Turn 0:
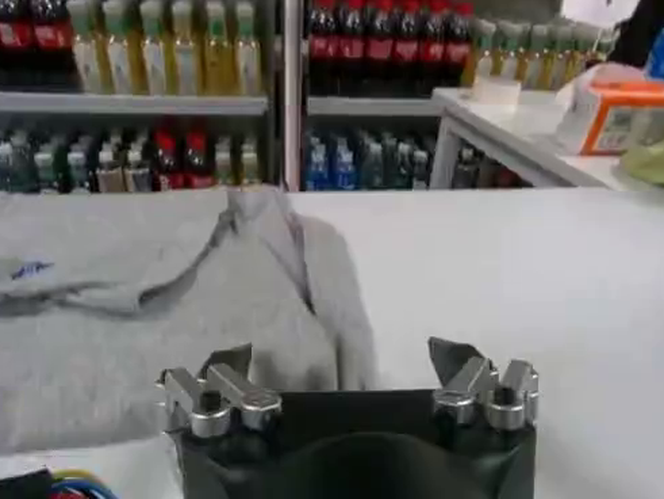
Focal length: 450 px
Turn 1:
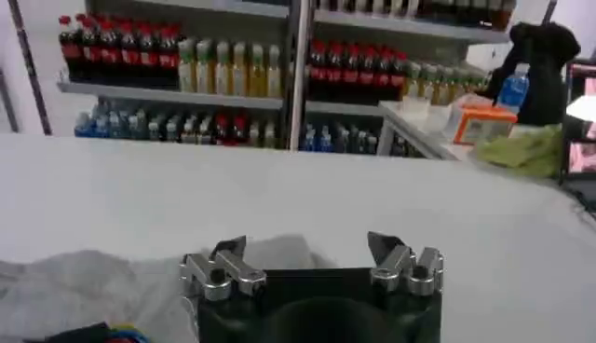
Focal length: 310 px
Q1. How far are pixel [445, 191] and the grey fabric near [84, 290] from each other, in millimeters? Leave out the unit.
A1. 532

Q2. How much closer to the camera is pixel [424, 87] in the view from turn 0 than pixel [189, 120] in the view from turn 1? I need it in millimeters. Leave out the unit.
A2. 204

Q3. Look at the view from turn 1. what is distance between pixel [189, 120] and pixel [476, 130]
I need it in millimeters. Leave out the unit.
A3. 1163

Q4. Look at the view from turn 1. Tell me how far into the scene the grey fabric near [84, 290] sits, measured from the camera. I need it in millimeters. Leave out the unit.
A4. 278

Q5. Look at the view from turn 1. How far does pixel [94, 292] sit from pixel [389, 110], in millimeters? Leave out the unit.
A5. 1029

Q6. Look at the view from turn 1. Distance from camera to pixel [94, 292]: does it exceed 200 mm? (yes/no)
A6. Yes.

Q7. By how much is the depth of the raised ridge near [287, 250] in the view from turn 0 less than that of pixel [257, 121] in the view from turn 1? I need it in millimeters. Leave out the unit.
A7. 1141

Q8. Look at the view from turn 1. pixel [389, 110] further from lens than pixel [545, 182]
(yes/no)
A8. Yes.

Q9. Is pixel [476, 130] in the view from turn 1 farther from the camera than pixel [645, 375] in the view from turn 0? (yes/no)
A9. Yes.

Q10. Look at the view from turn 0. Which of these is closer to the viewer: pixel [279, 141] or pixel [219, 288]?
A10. pixel [219, 288]

